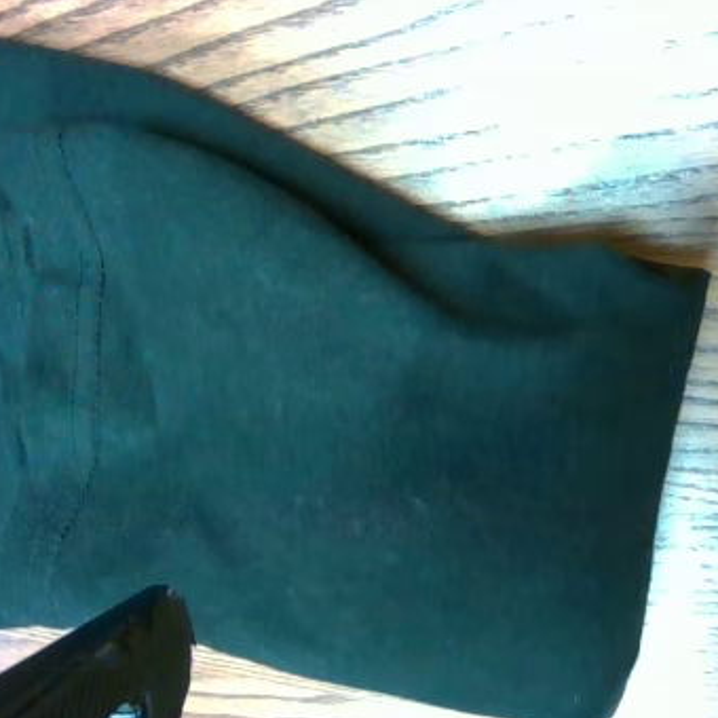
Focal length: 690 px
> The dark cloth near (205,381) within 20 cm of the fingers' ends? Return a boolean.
true
